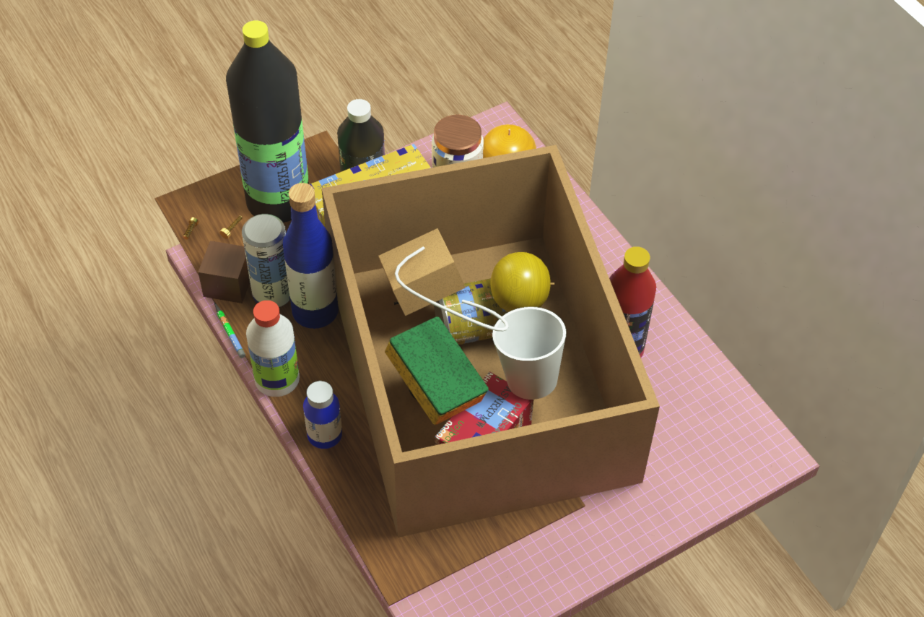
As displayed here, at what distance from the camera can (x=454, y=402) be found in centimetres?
168.8

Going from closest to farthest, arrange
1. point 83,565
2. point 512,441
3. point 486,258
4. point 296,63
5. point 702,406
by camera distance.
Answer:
point 512,441 < point 702,406 < point 486,258 < point 83,565 < point 296,63

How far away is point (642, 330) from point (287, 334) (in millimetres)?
432

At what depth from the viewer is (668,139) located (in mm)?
2148

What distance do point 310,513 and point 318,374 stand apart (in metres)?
0.622

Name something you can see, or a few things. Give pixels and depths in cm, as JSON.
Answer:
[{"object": "cup", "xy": [530, 342], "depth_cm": 174.8}, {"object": "bottle", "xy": [310, 262], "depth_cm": 177.5}]

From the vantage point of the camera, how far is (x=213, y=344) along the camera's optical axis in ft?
8.539

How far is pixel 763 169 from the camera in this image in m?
1.957

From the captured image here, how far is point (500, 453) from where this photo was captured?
161.3 cm

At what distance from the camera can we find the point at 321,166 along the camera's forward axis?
2.048m

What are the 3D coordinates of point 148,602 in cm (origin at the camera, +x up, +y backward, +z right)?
(-46.2, -231.0, -49.3)

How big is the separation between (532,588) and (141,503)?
0.955 m

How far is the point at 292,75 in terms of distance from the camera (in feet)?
5.960

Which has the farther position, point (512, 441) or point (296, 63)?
point (296, 63)

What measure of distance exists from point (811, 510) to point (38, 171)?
158.2 cm

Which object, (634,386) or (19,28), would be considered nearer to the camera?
(634,386)

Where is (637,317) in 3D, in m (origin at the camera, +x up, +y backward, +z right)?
(-0.011, -1.776, 0.211)

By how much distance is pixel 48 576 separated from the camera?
2334 millimetres
